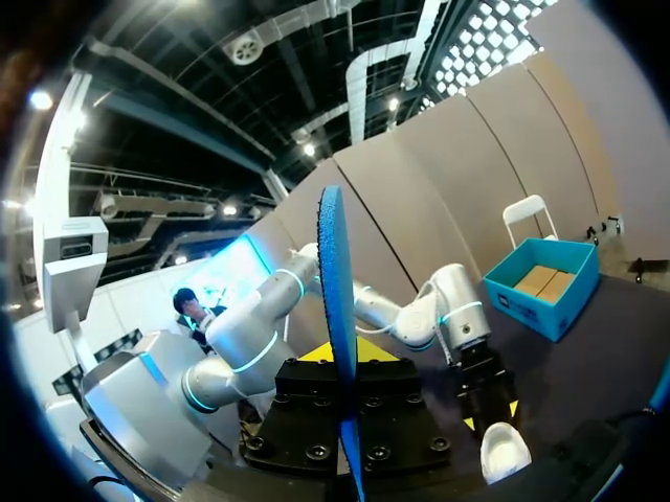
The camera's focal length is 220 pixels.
Pick the farther one: point column 244, row 136 or point column 207, row 140.
Point column 244, row 136.
Order point column 260, row 136 and point column 386, row 276 by distance to the camera: which is closest?
Point column 386, row 276.
Say which is more distant from the camera: point column 274, row 174 or point column 247, row 375.
Point column 274, row 174.
In three-dimensional space, how far apart are point column 260, row 136 and point column 333, row 78?
Around 224 cm.
